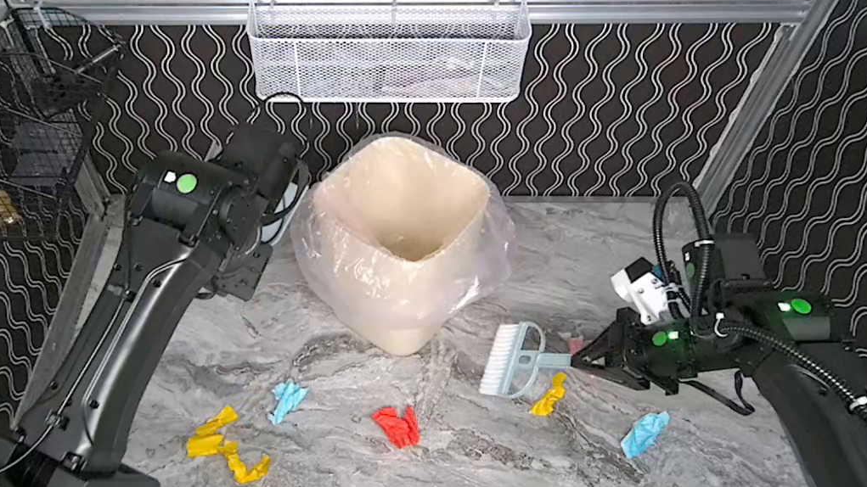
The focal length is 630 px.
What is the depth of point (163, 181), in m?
0.48
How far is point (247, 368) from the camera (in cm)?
99.8
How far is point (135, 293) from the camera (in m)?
0.46
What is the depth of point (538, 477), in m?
0.89
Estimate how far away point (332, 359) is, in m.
1.02
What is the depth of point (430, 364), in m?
1.01
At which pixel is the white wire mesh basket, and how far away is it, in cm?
(423, 48), 104.1 cm
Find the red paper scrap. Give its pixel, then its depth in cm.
(402, 428), 91.3 cm
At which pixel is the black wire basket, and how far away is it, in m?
(5, 145), 0.945 m
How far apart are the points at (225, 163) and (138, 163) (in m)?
0.72
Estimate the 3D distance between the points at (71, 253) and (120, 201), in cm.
13.6
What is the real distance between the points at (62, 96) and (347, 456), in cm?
67.4
